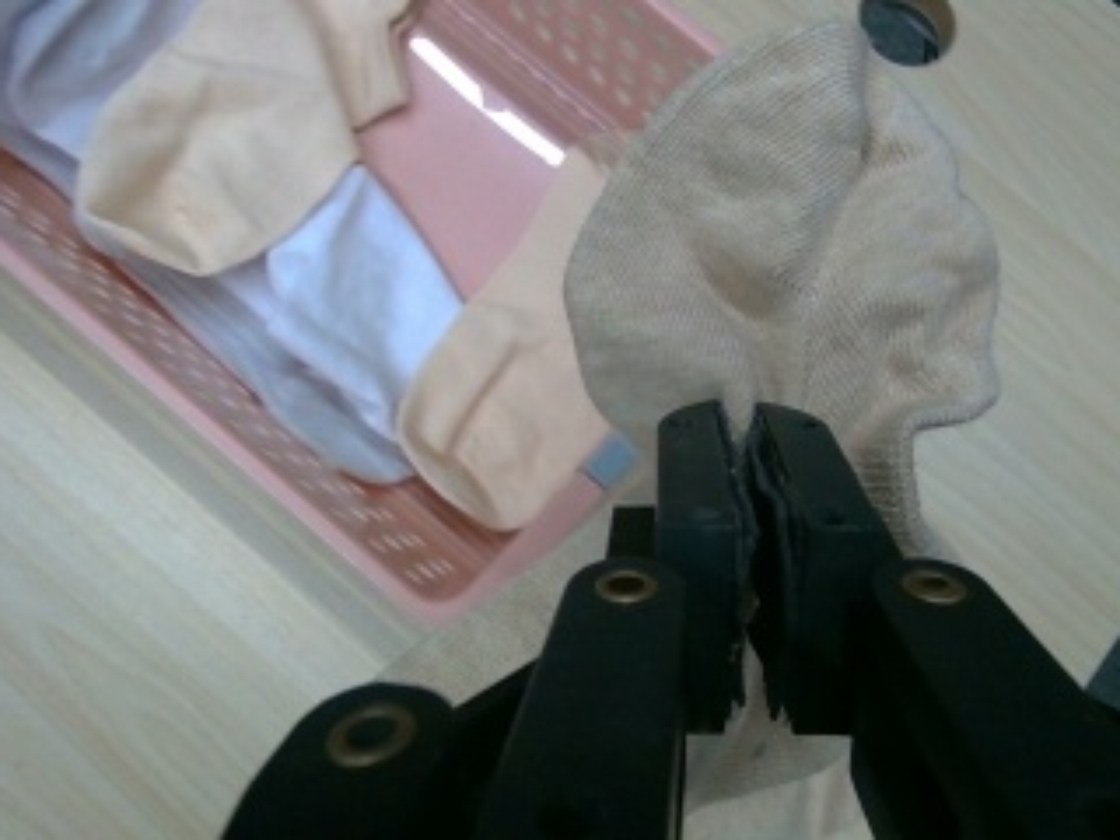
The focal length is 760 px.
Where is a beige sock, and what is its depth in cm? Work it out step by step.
Position in the image: (222, 152)
Endpoints: (171, 45), (323, 190)
Span in the image = sqrt((323 - 171)^2 + (190 - 45)^2) = 210 px
Real span ≈ 7.9 cm
Depth = focal length * real span / span in the image = 760 * 7.9 / 210 = 28.6 cm
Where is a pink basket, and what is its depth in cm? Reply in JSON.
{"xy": [575, 61], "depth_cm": 32.4}
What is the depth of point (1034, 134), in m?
0.366
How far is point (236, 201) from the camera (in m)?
0.298
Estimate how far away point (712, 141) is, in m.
0.130
